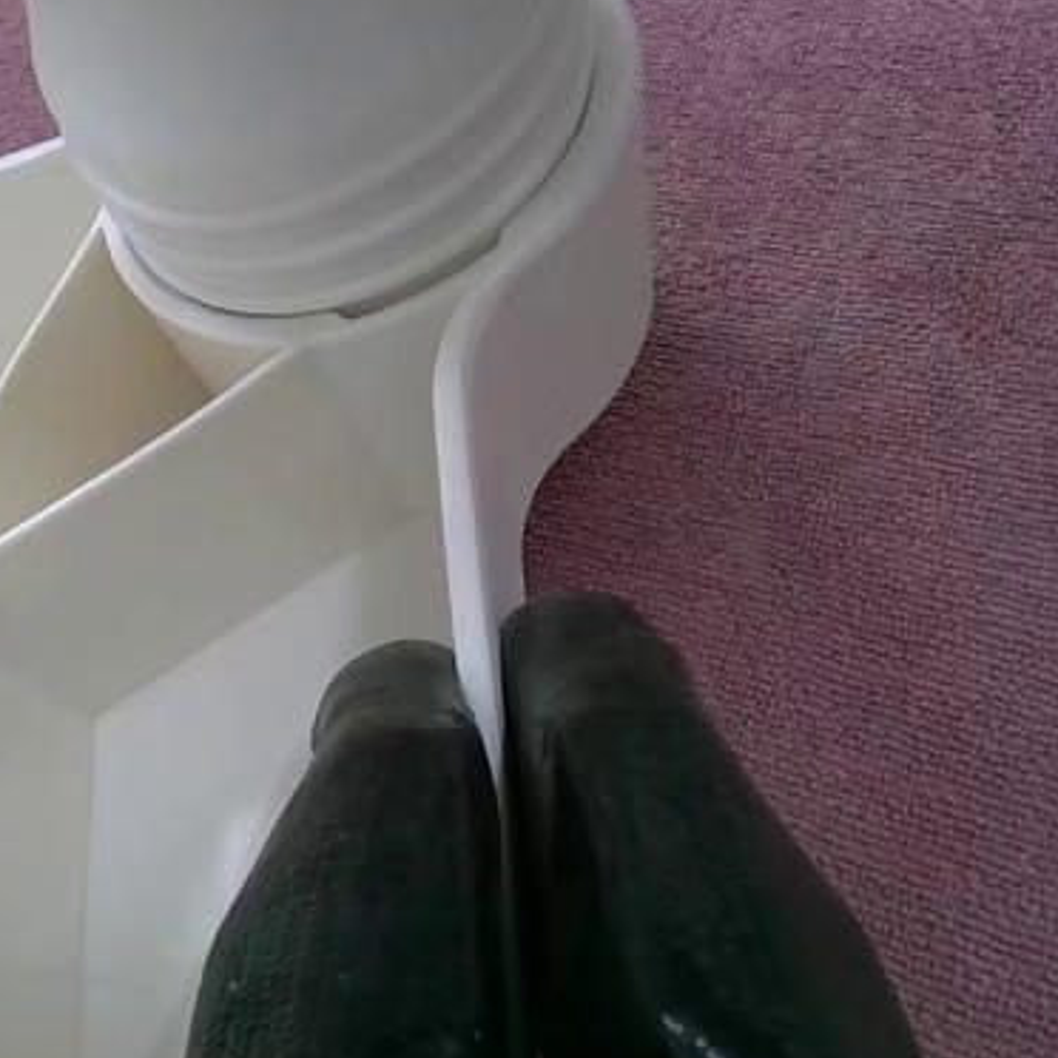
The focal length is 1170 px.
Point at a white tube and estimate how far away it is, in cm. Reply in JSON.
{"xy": [311, 106], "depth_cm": 9.5}
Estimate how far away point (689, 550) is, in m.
0.130
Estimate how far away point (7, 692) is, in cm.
14.2
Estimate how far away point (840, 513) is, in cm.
12.7
